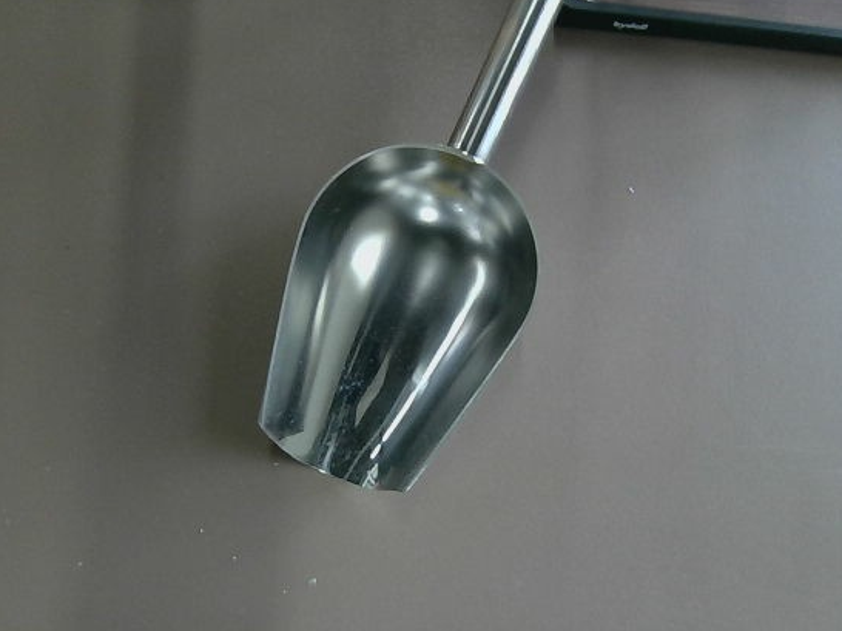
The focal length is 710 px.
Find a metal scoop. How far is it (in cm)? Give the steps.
Pixel: (401, 341)
Opposite edges: (318, 195), (535, 249)
Apparent size = √((535 − 318)² + (249 − 195)²) = 224 px
Physical size ≈ 9.1 cm
Depth = focal length × physical size ÷ apparent size = 710 × 9.1 ÷ 224 = 28.8 cm
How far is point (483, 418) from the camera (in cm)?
32.3
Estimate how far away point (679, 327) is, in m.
0.329
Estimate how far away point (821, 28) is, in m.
0.330
